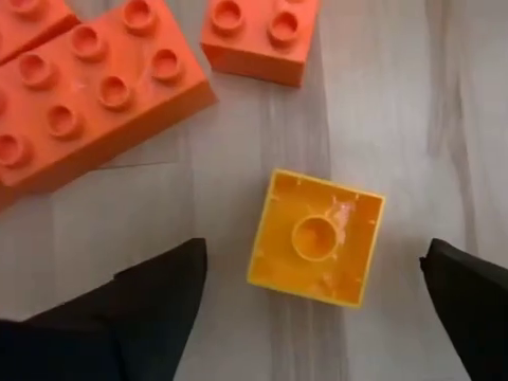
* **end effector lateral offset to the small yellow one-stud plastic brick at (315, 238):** Left 0.2 centimeters.
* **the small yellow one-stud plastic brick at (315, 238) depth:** 9.4 centimeters.
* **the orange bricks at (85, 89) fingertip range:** 8.3 centimeters.
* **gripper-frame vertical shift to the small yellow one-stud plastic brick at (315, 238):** Up 1.1 centimeters.
